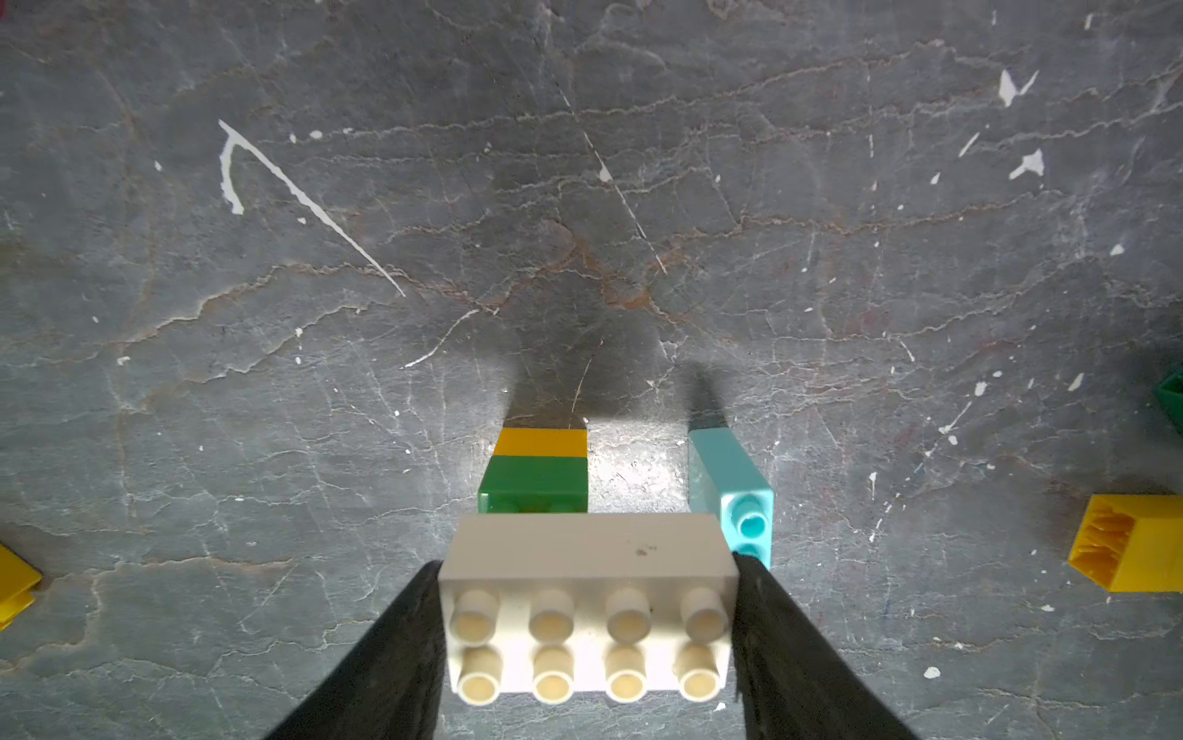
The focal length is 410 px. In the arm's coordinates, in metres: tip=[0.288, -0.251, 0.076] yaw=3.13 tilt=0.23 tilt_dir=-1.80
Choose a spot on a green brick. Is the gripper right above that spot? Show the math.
Green brick: at (536, 489)
Spot straight below the gripper: (591, 588)
Error right in the image ~ -0.015 m
Error up in the image ~ 0.009 m
Image right, in the arm's axes = (cos(yaw), sin(yaw)) = (cos(3.13), sin(3.13)) = (-1.000, 0.012)
Image up, in the arm's axes = (-sin(yaw), cos(yaw)) = (-0.012, -1.000)
Move = error right * image right + error up * image up = -0.015 * (-1.000, 0.012) + 0.009 * (-0.012, -1.000) = (0.015, -0.009) m
Target = tip + move = (0.288, -0.251) + (0.015, -0.009) = (0.303, -0.260) m
Distance to move = sqrt(0.015**2 + (-0.009)**2) = 0.017 m
Lined up (within 0.02 m)? 0.017 < 0.02, so yes
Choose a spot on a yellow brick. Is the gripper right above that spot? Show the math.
Yellow brick: at (541, 441)
Spot straight below the gripper: (591, 588)
Error right in the image ~ -0.014 m
Error up in the image ~ 0.011 m
Image right, in the arm's axes = (cos(yaw), sin(yaw)) = (cos(3.13), sin(3.13)) = (-1.000, 0.012)
Image up, in the arm's axes = (-sin(yaw), cos(yaw)) = (-0.012, -1.000)
Move = error right * image right + error up * image up = -0.014 * (-1.000, 0.012) + 0.011 * (-0.012, -1.000) = (0.014, -0.011) m
Target = tip + move = (0.288, -0.251) + (0.014, -0.011) = (0.302, -0.262) m
Distance to move = sqrt(0.014**2 + (-0.011)**2) = 0.018 m
Lined up (within 0.02 m)? 0.018 < 0.02, so yes
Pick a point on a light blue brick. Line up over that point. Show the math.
Light blue brick: at (735, 494)
Spot straight below the gripper: (591, 588)
Error right in the image ~ 0.042 m
Error up in the image ~ 0.006 m
Image right, in the arm's axes = (cos(yaw), sin(yaw)) = (cos(3.13), sin(3.13)) = (-1.000, 0.012)
Image up, in the arm's axes = (-sin(yaw), cos(yaw)) = (-0.012, -1.000)
Move = error right * image right + error up * image up = 0.042 * (-1.000, 0.012) + 0.006 * (-0.012, -1.000) = (-0.042, -0.005) m
Target = tip + move = (0.288, -0.251) + (-0.042, -0.005) = (0.246, -0.256) m
Distance to move = sqrt((-0.042)**2 + (-0.005)**2) = 0.042 m
Lined up before the move (within 0.02 m)? 0.042 >= 0.02, so no
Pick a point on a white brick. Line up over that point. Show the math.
White brick: at (588, 597)
Spot straight below the gripper: (591, 588)
Error right in the image ~ -0.001 m
Error up in the image ~ 0.007 m (measured parallel to the ground, though from here the point appears below the landing spot)
Image right, in the arm's axes = (cos(yaw), sin(yaw)) = (cos(3.13), sin(3.13)) = (-1.000, 0.012)
Image up, in the arm's axes = (-sin(yaw), cos(yaw)) = (-0.012, -1.000)
Move = error right * image right + error up * image up = -0.001 * (-1.000, 0.012) + 0.007 * (-0.012, -1.000) = (0.001, -0.007) m
Target = tip + move = (0.288, -0.251) + (0.001, -0.007) = (0.289, -0.258) m
Distance to move = sqrt(0.001**2 + (-0.007)**2) = 0.007 m
Lined up before the move (within 0.02 m)? 0.007 < 0.02, so yes
